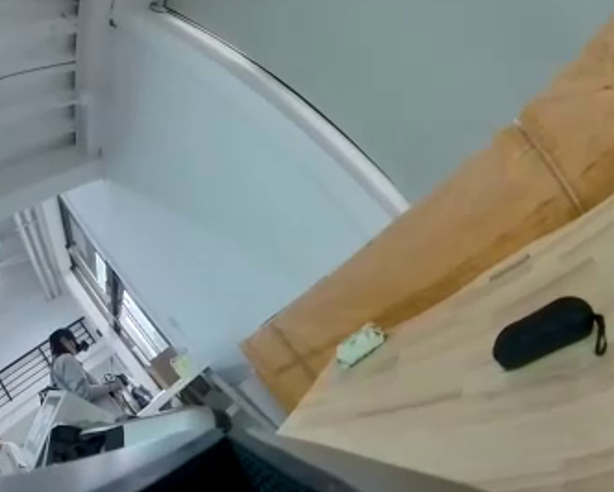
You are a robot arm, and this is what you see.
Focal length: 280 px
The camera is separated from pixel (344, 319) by 109cm.
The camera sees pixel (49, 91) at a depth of 118cm.
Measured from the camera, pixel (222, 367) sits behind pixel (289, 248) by 75cm.
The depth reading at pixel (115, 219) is 197cm.
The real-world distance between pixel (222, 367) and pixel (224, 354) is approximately 20cm.
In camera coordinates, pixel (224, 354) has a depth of 184cm.
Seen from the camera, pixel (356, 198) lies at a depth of 94cm.
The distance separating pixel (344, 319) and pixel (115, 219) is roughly 201cm.
